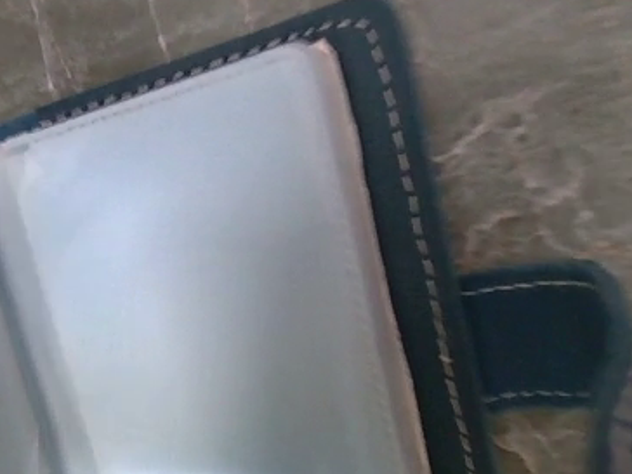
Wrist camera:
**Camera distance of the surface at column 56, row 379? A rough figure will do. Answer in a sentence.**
The depth of the surface at column 56, row 379 is 5 inches.

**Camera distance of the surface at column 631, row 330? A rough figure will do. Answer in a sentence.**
The depth of the surface at column 631, row 330 is 4 inches.

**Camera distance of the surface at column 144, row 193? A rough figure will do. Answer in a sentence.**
The depth of the surface at column 144, row 193 is 4 inches.

